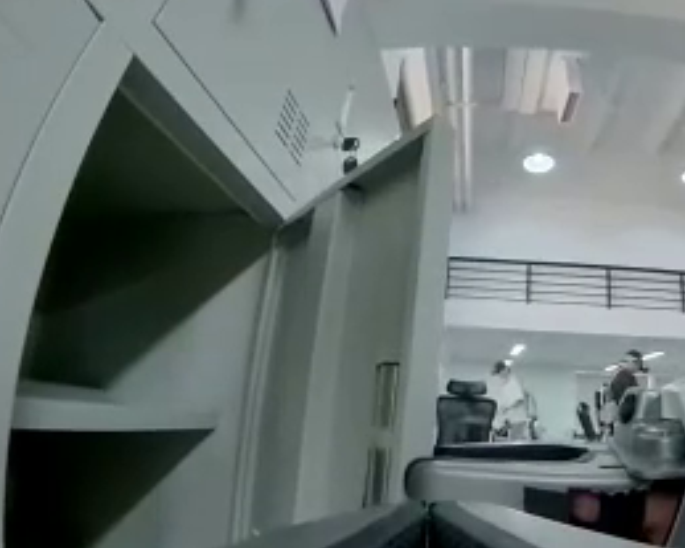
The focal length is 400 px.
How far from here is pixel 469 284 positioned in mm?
6410

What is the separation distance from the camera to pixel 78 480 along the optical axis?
1.461 ft

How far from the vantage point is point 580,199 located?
5815 mm

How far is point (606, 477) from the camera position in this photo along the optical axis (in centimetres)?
12.8

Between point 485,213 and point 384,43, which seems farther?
point 485,213

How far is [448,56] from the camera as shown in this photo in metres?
4.27

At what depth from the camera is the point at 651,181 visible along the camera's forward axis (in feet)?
16.86

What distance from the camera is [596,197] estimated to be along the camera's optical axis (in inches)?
223.27

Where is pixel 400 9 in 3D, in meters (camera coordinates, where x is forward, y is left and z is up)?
(1.490, -0.202, 1.090)

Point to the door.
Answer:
(353, 348)

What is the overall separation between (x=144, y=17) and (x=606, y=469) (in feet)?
1.17

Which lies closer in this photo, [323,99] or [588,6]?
[323,99]

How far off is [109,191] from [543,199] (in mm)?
6795

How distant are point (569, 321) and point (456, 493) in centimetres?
656.7

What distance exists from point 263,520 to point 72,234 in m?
0.51

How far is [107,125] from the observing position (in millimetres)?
299

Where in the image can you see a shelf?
[107,403]

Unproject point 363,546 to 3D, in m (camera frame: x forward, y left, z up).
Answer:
(0.078, -0.003, -0.060)

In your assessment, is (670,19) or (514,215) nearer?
(670,19)
